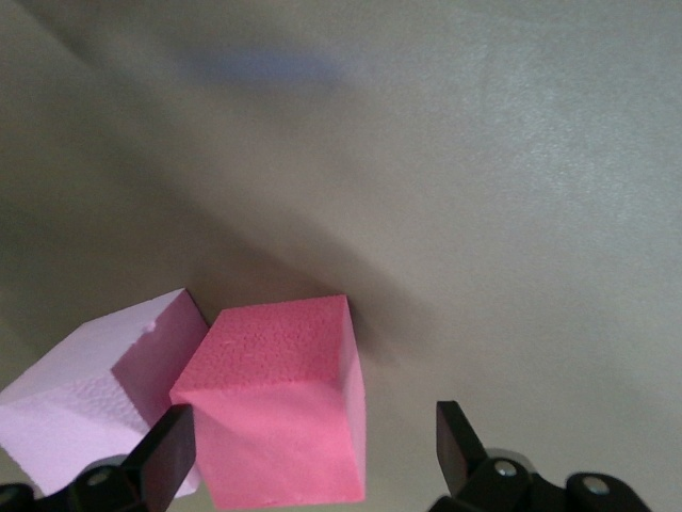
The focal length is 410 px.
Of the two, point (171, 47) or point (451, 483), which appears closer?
point (451, 483)

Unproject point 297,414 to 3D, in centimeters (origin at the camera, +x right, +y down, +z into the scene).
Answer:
(-1.6, 5.4, 14.2)

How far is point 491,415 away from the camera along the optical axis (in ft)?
0.691

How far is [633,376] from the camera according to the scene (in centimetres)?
19.8

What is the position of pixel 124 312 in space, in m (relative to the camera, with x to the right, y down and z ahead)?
(-0.103, 0.025, 0.192)

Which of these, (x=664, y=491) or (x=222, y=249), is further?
(x=664, y=491)

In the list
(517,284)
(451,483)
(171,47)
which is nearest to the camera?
(451,483)

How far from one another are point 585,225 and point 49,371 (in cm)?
22.3

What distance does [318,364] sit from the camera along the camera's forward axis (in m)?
0.146

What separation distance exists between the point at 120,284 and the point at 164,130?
76mm

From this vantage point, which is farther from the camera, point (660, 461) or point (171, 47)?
point (660, 461)

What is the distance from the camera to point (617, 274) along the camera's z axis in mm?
179

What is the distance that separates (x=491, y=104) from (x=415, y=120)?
3.0cm

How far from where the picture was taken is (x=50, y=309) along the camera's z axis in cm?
19.9

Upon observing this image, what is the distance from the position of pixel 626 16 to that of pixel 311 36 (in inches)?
4.40

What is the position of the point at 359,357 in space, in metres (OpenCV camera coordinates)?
(0.008, 0.049, 0.201)

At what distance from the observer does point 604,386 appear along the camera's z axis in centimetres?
20.1

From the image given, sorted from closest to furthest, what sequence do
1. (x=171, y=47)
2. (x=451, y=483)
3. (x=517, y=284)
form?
1. (x=451, y=483)
2. (x=171, y=47)
3. (x=517, y=284)

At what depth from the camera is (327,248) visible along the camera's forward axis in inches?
7.15

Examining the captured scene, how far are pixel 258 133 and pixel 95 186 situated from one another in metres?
0.076

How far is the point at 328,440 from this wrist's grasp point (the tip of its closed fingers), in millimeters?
19

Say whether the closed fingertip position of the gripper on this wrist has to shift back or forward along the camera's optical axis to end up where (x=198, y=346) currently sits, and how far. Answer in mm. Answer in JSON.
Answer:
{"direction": "forward", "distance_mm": 22}

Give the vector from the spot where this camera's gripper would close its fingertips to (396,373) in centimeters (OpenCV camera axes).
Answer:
(3.7, -0.2, 4.0)

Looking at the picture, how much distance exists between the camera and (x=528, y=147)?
162mm

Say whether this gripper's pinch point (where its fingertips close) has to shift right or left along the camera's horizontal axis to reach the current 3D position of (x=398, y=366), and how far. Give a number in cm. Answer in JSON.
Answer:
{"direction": "right", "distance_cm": 3.8}

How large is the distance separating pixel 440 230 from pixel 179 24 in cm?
12.9

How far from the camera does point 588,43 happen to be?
0.485 feet
